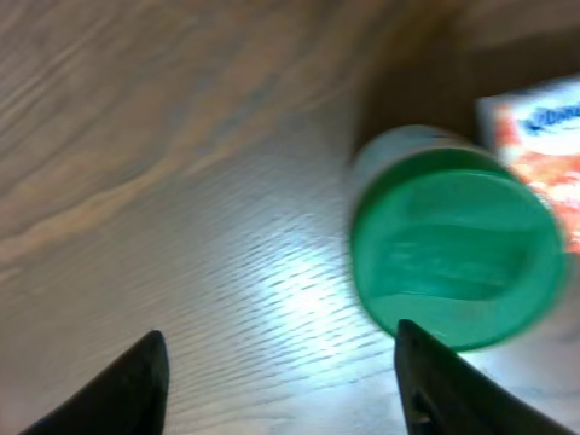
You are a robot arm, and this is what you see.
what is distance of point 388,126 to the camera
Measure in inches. 7.6 inches.
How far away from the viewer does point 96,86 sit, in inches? 8.1 inches.
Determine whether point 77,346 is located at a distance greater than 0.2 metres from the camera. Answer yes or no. Yes.
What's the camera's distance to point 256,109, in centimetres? 19.8 centimetres.
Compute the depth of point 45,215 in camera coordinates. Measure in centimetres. 23.8 centimetres.
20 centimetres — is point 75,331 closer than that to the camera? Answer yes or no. No.
